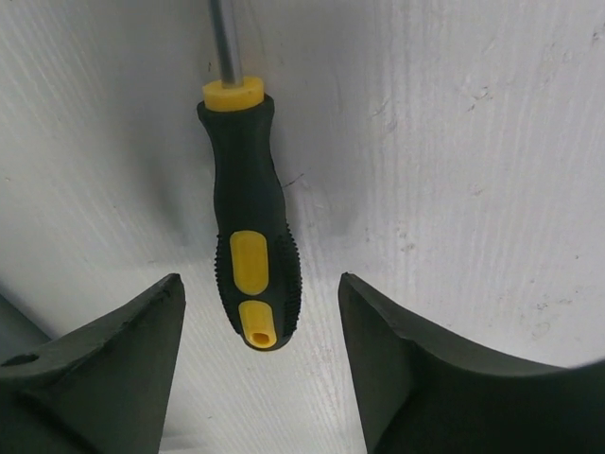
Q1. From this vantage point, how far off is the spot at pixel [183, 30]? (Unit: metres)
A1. Approx. 0.107 m

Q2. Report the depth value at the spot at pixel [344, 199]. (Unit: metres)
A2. Approx. 0.146 m

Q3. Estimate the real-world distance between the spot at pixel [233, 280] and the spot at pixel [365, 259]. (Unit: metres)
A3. Approx. 0.059 m

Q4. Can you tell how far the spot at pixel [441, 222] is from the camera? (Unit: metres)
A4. Approx. 0.156 m

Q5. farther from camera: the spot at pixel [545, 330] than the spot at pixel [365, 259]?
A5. Yes

